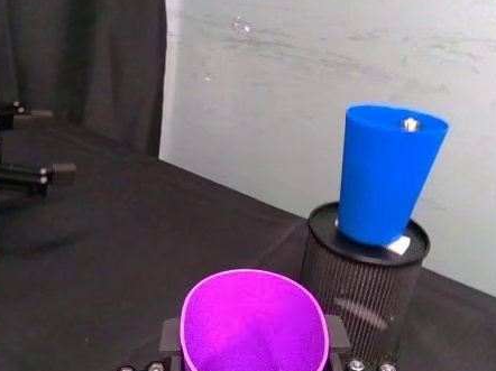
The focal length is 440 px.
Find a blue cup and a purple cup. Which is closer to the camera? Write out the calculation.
Blue cup: at (393, 142), depth ~ 25.4 cm
Purple cup: at (254, 327), depth ~ 17.1 cm
Depths: 17.1 < 25.4
Closer: purple cup
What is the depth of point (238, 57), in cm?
88.7
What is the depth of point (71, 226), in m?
0.467
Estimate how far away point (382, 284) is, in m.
0.282
